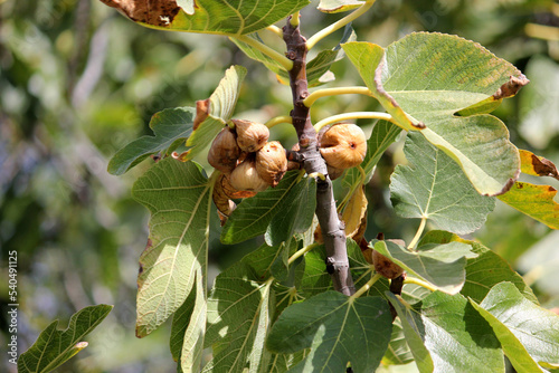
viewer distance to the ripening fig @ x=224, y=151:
55cm
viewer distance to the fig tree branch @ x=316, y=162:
56cm
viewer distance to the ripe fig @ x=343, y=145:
55cm
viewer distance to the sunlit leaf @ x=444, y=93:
54cm
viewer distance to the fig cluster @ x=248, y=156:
56cm
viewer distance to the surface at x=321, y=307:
54cm
